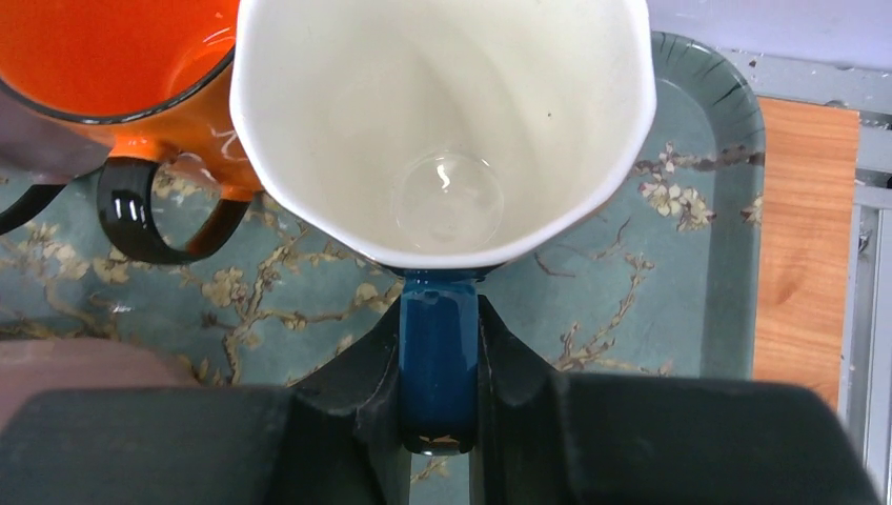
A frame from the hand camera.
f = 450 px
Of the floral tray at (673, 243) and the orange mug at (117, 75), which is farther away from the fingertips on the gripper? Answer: the orange mug
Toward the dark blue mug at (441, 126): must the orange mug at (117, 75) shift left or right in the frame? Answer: right
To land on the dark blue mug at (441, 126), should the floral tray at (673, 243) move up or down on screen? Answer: up
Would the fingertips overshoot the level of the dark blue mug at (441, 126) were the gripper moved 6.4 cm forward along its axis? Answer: yes
